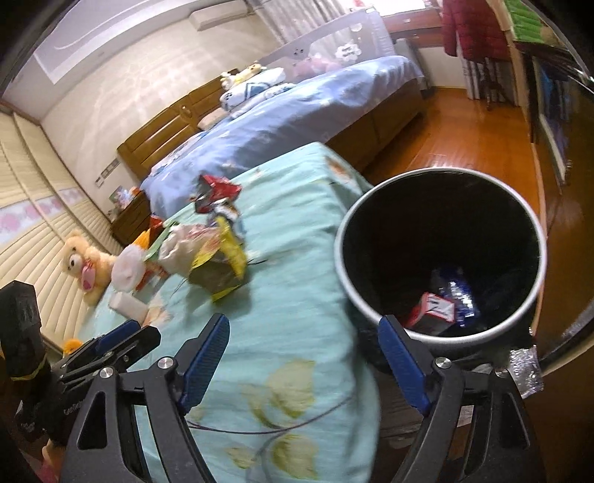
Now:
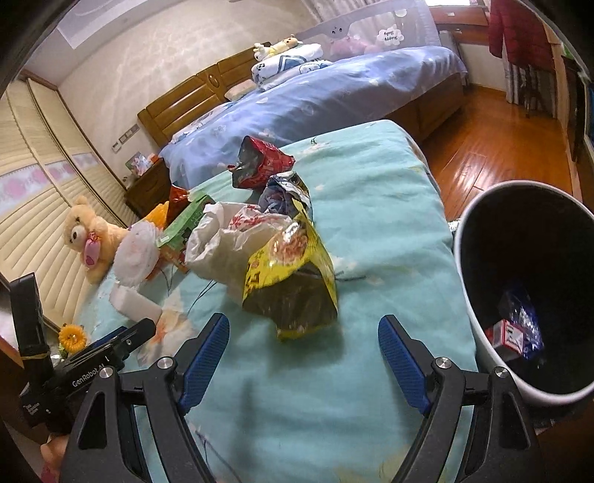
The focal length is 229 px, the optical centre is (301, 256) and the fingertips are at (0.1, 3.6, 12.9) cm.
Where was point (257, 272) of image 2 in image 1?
[196, 260]
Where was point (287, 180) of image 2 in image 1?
[221, 205]
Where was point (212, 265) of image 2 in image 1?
[176, 263]
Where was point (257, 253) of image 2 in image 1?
[198, 251]
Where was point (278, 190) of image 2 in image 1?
[215, 212]
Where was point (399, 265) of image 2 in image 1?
[287, 249]
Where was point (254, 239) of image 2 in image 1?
[198, 244]
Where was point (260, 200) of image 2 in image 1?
[207, 220]
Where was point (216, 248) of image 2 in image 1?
[177, 251]
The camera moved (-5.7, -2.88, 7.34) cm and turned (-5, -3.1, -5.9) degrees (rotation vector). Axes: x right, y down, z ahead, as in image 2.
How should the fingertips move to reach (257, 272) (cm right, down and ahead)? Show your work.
Match in image 1: (196, 260)
Lens distortion: too large to triangulate
Depth ≈ 11.1 cm
Right of the camera = (x − centre x) × depth ÷ focal length = (257 − 301) × 11.1 ÷ 229 = -2.1 cm
Down from the camera = (y − centre y) × depth ÷ focal length = (272 − 256) × 11.1 ÷ 229 = 0.8 cm
From the fingertips = (right, down, depth) − fingertips = (-2.1, 0.8, 11.1) − (0.1, 3.6, 12.9) = (-2.2, -2.8, -1.8) cm
Would closing now pinch that exact spot? no
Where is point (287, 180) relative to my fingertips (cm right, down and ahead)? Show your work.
Match in image 1: (221, 205)
Lens distortion: too large to triangulate
Depth ≈ 15.9 cm
Right of the camera ≈ -1.0 cm
Down from the camera ≈ -5.5 cm
From the fingertips = (right, down, depth) − fingertips = (-1.0, -5.5, 15.9) − (0.1, 3.6, 12.9) = (-1.1, -9.1, 3.0) cm
Would closing now pinch that exact spot? no
